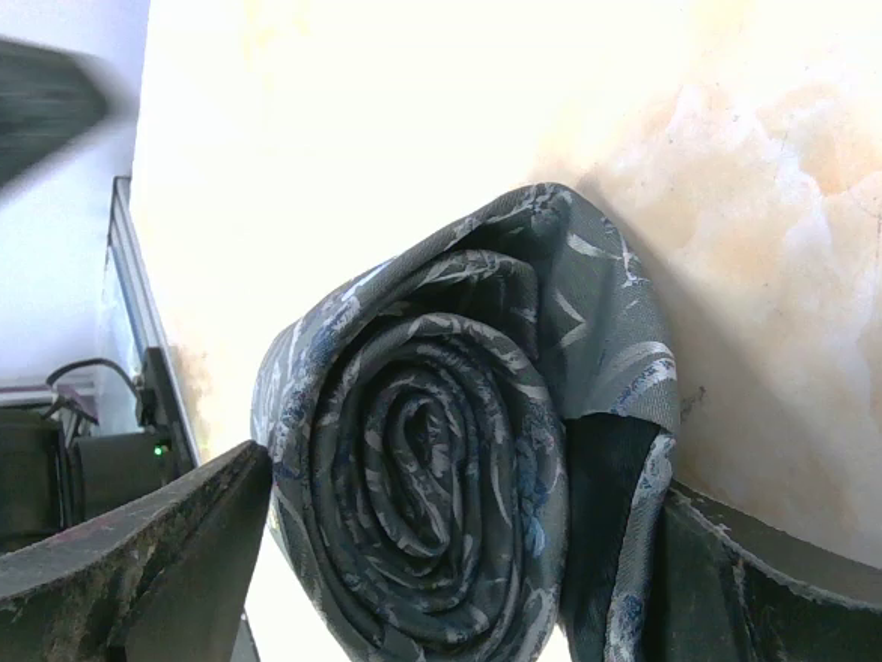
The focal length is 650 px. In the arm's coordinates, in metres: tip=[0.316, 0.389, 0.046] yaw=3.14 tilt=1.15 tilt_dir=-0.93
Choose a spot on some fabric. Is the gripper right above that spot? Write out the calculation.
Fabric: at (468, 391)
Going straight down, the gripper lands at: (431, 455)
Error right in the picture ≈ 0.013 m
Error up in the picture ≈ 0.015 m
Picture right, in the arm's axes = (cos(yaw), sin(yaw)) = (cos(3.14), sin(3.14)) = (-1.000, 0.002)
Picture up, in the arm's axes = (-sin(yaw), cos(yaw)) = (-0.002, -1.000)
Move = error right · picture right + error up · picture up = 0.013 · (-1.000, 0.002) + 0.015 · (-0.002, -1.000) = (-0.013, -0.015) m
New position = tip + move = (0.316, 0.389) + (-0.013, -0.015) = (0.303, 0.374) m
Distance to move = √((-0.013)² + (-0.015)²) = 0.01985 m
Lined up (within 0.02 m)? 0.01985 < 0.02, so yes
